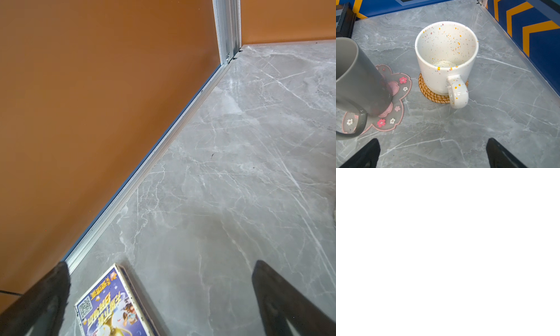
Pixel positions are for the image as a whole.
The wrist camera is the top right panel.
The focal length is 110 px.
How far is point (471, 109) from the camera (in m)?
0.208
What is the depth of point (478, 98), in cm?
21.8
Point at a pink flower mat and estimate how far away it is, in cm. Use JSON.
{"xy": [396, 94], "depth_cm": 23.5}
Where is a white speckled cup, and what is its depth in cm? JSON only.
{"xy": [446, 54], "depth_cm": 23.0}
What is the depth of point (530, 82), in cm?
22.5
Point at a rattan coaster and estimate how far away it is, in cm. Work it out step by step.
Pixel: (432, 96)
Edge pixels: (418, 81), (445, 103)
Size in the image = √((445 − 418)² + (103 − 81)²) = 35 px
Physical size ≈ 7.4 cm
Depth = focal length × physical size ÷ size in the image = 110 × 7.4 ÷ 35 = 23.3 cm
